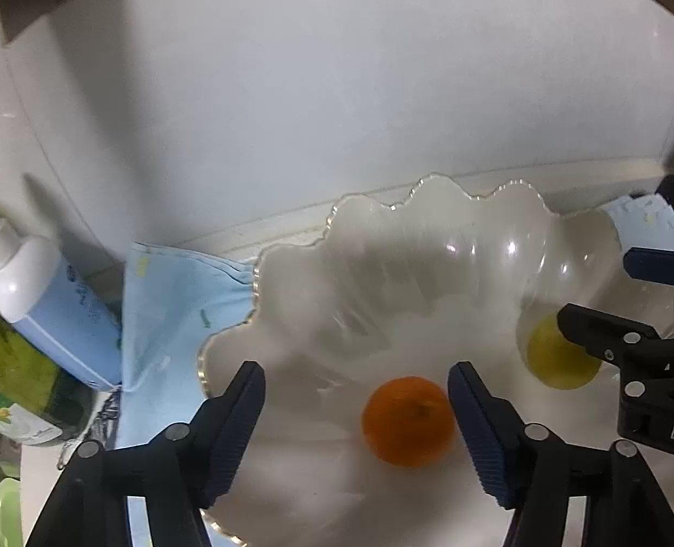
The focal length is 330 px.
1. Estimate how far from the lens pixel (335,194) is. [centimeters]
Around 22.0 centimeters
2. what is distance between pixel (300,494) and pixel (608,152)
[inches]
Around 15.1 inches
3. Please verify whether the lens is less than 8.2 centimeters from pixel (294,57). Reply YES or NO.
NO
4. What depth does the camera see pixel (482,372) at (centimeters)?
Around 18.0 centimeters
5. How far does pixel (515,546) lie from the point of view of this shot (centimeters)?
Around 3.9 centimeters
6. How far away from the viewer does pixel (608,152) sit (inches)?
Around 9.2 inches
